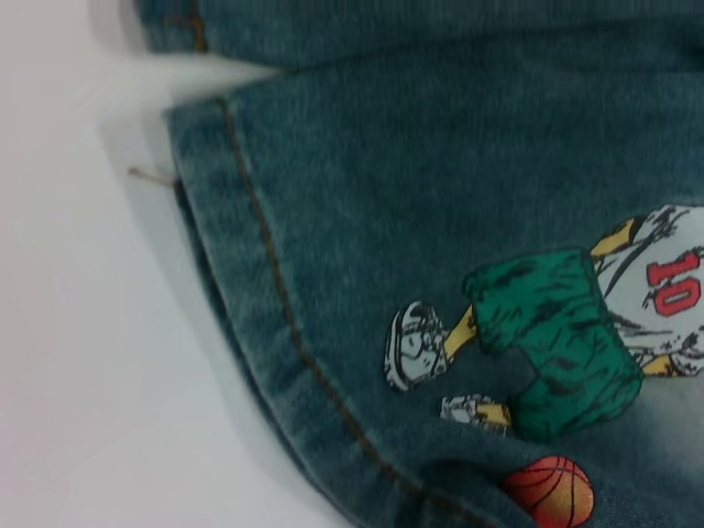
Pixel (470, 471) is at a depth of 201 mm.
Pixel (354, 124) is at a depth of 200 mm.
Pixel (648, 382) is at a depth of 232 mm.
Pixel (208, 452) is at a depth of 183 mm.
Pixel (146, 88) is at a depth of 182 mm.
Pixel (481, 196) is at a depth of 215 mm.
